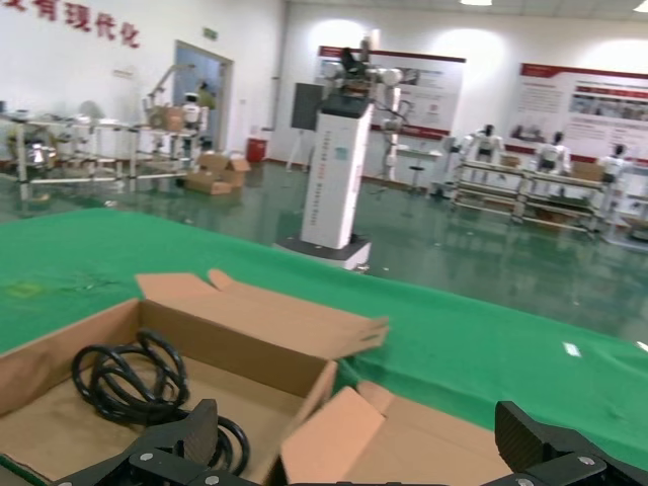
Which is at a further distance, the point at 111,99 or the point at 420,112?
the point at 420,112

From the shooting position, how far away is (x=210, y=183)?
490.6 cm

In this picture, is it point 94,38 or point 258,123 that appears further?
point 258,123

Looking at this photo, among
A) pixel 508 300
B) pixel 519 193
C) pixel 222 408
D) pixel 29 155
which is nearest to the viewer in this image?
pixel 222 408

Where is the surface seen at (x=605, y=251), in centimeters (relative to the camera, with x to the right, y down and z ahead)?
(337.7, 7.6, 473.8)

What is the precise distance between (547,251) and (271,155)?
4936mm

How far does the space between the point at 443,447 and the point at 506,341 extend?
0.958ft

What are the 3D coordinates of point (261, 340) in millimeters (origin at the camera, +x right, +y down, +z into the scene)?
(-68, 100, 417)

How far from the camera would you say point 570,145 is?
234.04 inches

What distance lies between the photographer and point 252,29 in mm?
6523

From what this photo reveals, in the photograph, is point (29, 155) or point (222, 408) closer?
point (222, 408)

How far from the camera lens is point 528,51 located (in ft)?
19.307

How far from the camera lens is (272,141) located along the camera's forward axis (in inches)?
289.27

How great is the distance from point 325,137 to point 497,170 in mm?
4158

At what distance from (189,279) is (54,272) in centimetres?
21.0

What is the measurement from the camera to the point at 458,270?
3420 millimetres

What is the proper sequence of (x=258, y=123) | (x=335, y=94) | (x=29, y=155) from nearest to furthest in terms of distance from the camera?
(x=335, y=94), (x=29, y=155), (x=258, y=123)

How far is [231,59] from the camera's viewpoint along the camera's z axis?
20.618 ft

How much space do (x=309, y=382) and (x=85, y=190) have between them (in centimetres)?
458.5

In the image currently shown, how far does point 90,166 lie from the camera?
14.726 feet

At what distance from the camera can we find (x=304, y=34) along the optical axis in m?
6.824

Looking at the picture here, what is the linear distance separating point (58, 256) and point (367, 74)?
2.301m

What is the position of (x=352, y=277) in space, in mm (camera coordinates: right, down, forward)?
(50, 62, 751)
